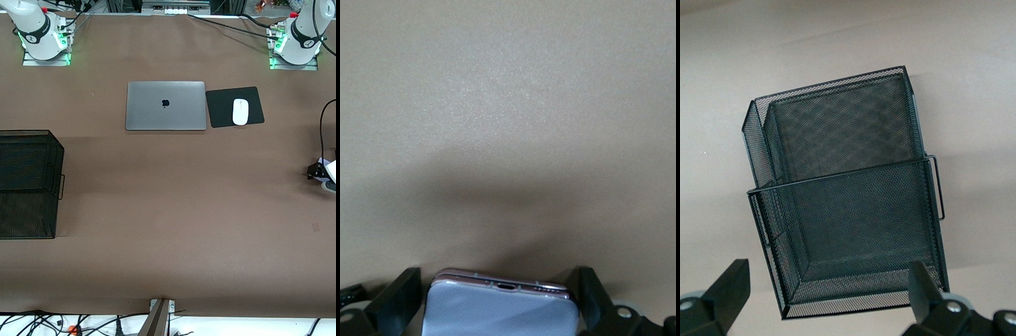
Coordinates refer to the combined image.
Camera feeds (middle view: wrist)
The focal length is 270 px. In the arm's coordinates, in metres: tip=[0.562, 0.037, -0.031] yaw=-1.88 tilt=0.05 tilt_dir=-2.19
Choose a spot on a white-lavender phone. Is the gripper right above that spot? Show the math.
White-lavender phone: at (504, 308)
Going straight down, the gripper lands at: (499, 273)
Offset right in the picture ≈ 0.003 m
Offset up in the picture ≈ 0.001 m
Picture right, in the arm's axes = (cos(yaw), sin(yaw)) = (cos(-1.88), sin(-1.88)) = (-0.304, -0.953)
Picture up, in the arm's axes = (-sin(yaw), cos(yaw)) = (0.953, -0.304)
Move = offset right × picture right + offset up × picture up = 0.003 × (-0.304, -0.953) + 0.001 × (0.953, -0.304) = (0.000, -0.003) m
Goal = tip + move = (0.562, 0.037) + (0.000, -0.003) = (0.562, 0.034) m
Distance to move = √(0.000² + (-0.003)²) = 0.003 m
Lined up (within 0.02 m)? 0.003 < 0.02, so yes
